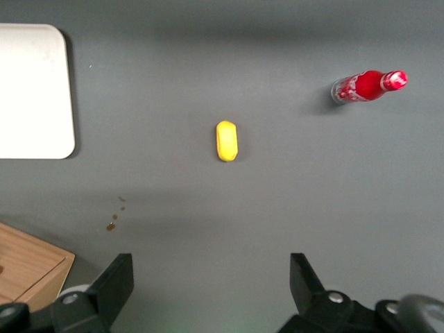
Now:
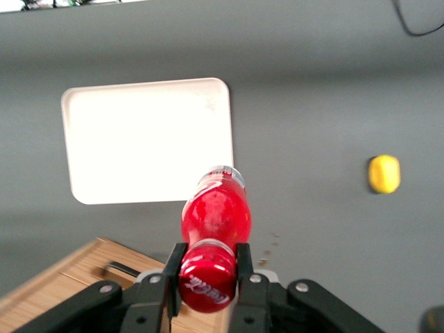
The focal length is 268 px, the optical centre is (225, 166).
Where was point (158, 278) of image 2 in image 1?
on the gripper
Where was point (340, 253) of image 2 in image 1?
[188, 220]
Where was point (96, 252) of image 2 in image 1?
out of view
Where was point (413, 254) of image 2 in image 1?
[260, 223]
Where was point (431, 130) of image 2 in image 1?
[278, 98]
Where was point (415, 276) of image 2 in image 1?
[262, 244]
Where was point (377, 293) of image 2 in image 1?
[225, 261]
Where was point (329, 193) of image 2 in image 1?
[176, 158]
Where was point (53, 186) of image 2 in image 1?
out of view
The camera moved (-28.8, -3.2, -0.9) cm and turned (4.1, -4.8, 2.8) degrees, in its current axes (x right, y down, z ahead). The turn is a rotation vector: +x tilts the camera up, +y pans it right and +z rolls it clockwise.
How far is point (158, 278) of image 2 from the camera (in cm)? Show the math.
Same point in image 1: it moves with the camera, so can't triangulate
Depth ≈ 11.3 cm
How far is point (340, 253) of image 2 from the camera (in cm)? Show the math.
Same point in image 1: (188, 220)
Lens distortion: small
Corrected for the turn = (188, 220) rotated by (-4.1, 4.8, -2.8) degrees = (213, 241)
Shift in x = 213 − 340 = -127 px
Pixels from centre = 213 − 225 = -12 px
Depth = (focal length × move right − pixels from centre × move ahead) ÷ shift = (268 × (-28.8) − (-12) × (-0.9)) ÷ (-127) = (-7718.4 − 10.8) ÷ (-127) = -7729.2 ÷ (-127) = 60.9 cm
